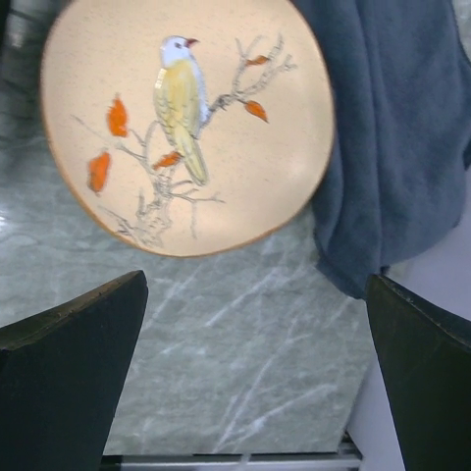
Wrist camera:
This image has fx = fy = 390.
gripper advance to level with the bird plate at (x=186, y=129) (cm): 16
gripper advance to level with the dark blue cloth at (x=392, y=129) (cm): 21
